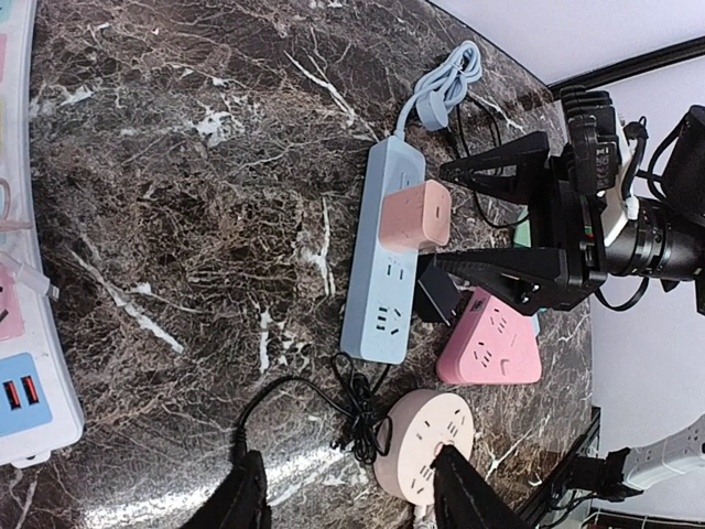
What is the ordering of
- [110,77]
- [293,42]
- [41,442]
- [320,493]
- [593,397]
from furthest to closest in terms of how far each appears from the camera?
[593,397]
[293,42]
[320,493]
[110,77]
[41,442]

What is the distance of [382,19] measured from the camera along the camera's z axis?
1.127 feet

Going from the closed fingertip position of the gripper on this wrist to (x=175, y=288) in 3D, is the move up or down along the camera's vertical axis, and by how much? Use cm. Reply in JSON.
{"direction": "up", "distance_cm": 4.1}

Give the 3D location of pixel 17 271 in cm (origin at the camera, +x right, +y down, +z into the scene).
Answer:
(-14.4, 0.3, 12.3)

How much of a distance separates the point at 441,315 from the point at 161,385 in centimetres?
21.8

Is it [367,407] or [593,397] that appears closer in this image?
[367,407]

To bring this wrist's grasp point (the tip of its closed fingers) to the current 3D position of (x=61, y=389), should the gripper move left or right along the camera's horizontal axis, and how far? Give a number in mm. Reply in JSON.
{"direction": "left", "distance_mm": 132}

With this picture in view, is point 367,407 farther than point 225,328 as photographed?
Yes

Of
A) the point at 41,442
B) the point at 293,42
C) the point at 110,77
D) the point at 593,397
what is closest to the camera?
the point at 41,442

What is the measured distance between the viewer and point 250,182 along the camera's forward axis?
23.8cm

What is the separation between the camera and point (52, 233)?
0.527ft

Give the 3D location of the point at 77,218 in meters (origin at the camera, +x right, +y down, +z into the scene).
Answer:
(-0.145, -0.026, 0.170)

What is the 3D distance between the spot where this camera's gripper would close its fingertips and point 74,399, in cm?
14.0

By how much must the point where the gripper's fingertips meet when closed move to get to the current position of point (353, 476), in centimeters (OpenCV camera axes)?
(0.5, 10.9, 17.0)

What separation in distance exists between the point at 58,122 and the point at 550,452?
70.1cm

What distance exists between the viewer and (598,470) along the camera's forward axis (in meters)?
0.48

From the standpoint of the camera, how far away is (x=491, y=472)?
1.246 ft

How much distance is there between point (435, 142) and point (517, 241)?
0.18 m

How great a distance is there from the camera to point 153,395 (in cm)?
18.6

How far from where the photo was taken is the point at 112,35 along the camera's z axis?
182mm

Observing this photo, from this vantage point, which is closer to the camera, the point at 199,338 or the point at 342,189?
the point at 199,338

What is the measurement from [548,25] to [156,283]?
68.2 cm

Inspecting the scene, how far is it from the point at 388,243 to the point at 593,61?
2.345 ft

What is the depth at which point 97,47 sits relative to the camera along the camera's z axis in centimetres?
17.7

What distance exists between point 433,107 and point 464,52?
0.17 m

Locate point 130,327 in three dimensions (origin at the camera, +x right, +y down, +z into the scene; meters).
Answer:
(-0.117, 0.034, 0.184)

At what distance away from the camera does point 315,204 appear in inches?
10.53
